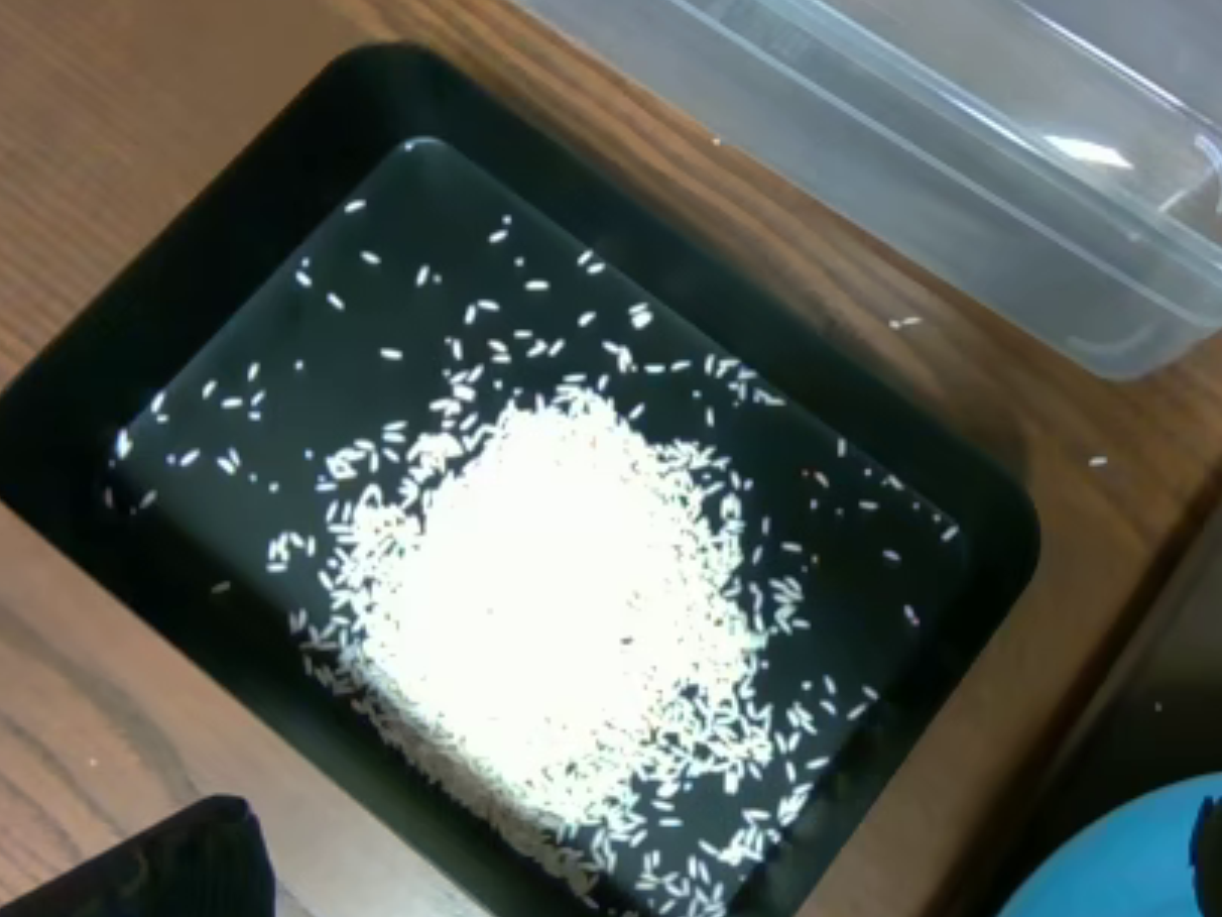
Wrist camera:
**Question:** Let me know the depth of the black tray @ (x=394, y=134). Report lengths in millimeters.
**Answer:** 341 millimeters

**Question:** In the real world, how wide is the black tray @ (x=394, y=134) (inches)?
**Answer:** 8 inches

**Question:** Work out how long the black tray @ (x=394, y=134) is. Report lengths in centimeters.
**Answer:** 28 centimeters

